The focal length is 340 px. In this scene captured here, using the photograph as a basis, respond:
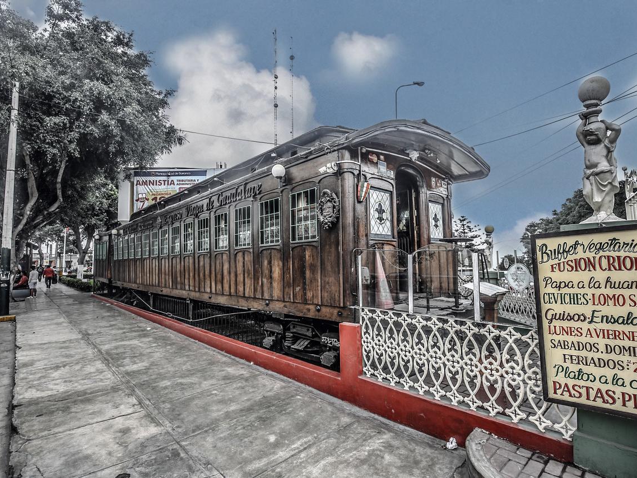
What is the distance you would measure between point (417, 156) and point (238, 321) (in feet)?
17.9

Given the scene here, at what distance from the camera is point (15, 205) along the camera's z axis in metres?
15.1

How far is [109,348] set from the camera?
6.95 metres

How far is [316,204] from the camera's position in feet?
17.0

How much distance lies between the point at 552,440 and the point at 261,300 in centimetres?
476

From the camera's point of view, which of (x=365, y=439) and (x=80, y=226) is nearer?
(x=365, y=439)

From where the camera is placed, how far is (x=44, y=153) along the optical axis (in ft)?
43.4

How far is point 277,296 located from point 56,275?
1568 inches

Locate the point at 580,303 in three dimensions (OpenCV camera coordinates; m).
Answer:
(1.84, 0.45, 2.35)

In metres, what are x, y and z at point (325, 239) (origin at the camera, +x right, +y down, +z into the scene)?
(0.11, 0.01, 4.98)

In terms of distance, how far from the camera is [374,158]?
203 inches

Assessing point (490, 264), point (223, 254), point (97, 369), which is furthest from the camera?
point (490, 264)

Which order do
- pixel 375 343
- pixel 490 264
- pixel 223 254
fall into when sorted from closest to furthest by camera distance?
pixel 375 343 → pixel 223 254 → pixel 490 264

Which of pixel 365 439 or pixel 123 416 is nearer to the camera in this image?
pixel 365 439

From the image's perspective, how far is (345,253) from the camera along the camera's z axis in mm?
4666

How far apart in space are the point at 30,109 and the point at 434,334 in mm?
15009

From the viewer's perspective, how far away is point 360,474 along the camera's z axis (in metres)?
2.70

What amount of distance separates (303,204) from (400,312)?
259 centimetres

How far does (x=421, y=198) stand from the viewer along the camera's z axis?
247 inches

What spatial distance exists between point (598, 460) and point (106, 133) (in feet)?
50.8

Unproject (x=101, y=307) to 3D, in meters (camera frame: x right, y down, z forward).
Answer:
(-8.32, 2.65, 13.50)

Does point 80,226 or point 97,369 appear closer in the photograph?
point 97,369

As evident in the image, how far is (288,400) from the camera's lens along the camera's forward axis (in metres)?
4.16
